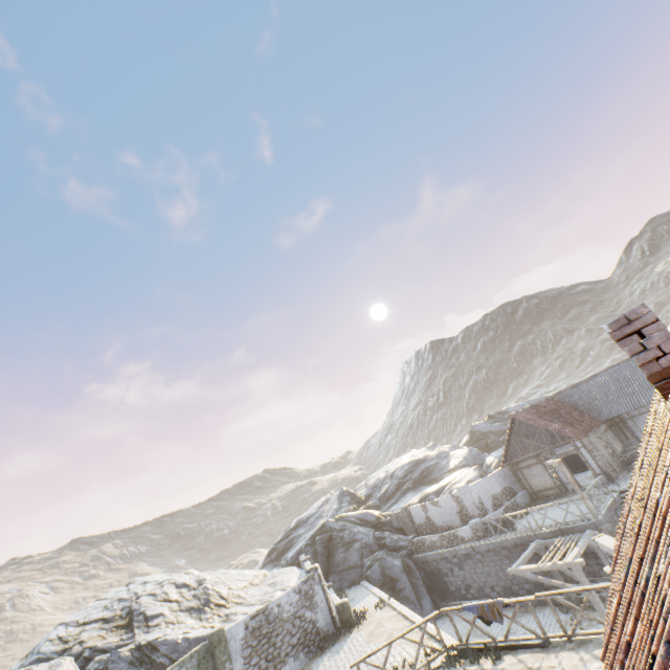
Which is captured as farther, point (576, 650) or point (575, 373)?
point (575, 373)

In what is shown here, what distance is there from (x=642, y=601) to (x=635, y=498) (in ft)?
9.65

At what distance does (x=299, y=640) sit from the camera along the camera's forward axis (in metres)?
16.1

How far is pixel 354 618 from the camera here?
17.7 m

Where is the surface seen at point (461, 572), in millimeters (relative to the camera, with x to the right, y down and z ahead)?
(8384, 15760, 22266)

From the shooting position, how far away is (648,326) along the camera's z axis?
4383mm

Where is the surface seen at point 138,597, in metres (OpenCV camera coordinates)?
(-12.59, 16.82, 21.48)

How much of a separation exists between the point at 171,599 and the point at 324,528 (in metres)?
12.2

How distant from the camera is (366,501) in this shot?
3794 centimetres

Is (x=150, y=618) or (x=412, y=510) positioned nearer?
(x=150, y=618)

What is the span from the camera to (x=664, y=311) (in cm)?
7200

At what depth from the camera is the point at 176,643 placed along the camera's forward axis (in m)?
15.2

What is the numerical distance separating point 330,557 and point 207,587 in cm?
964

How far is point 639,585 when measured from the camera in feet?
9.37

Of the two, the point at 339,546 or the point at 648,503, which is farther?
the point at 339,546

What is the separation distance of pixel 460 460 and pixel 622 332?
37.0 meters

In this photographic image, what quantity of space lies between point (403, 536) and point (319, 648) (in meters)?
12.6

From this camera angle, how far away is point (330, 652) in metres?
15.7

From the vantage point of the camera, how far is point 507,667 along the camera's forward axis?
949 cm

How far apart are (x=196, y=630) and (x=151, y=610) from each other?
537cm

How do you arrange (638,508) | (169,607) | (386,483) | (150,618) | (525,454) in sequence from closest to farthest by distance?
1. (638,508)
2. (150,618)
3. (169,607)
4. (525,454)
5. (386,483)

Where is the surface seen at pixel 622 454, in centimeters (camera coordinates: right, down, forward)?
(1835, 765, 2139)

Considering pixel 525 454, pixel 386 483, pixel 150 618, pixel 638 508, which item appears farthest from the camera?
pixel 386 483
